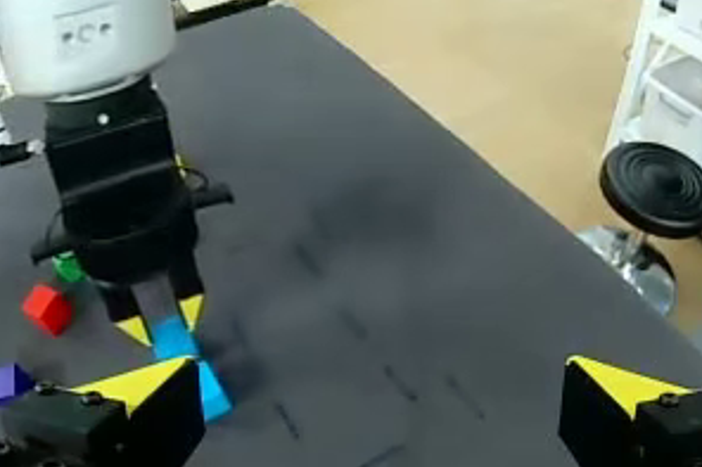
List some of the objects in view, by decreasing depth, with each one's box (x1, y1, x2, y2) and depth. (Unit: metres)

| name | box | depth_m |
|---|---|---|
| red cube | [21, 284, 74, 337] | 0.343 |
| blue block | [149, 315, 199, 360] | 0.327 |
| blue block | [197, 360, 232, 422] | 0.309 |

